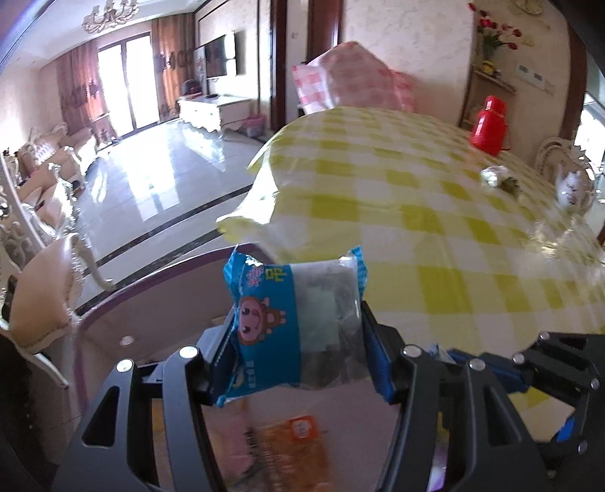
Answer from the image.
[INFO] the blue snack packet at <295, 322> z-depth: 0.09 metres
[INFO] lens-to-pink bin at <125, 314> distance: 0.20 metres
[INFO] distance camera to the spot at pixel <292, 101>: 2.41 metres
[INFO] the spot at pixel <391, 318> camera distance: 0.18 metres
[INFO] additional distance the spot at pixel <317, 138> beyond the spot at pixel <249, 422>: 0.28 metres
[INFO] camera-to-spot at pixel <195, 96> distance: 3.31 metres
